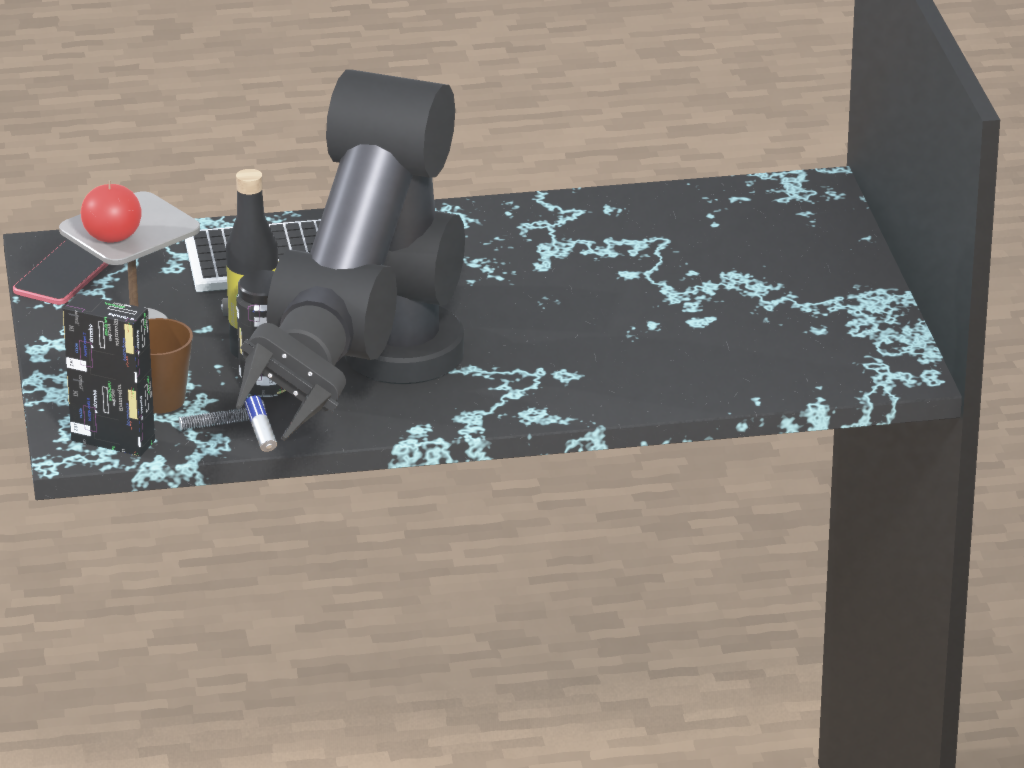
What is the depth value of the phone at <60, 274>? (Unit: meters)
5.03

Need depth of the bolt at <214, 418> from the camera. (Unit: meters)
4.73

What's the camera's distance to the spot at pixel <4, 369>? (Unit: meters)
6.68

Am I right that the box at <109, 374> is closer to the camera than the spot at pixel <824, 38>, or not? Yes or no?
Yes.

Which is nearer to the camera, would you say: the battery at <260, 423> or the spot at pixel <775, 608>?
battery at <260, 423>

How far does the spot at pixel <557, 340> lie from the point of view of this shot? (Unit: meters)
4.92

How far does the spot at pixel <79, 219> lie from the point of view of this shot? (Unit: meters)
4.88

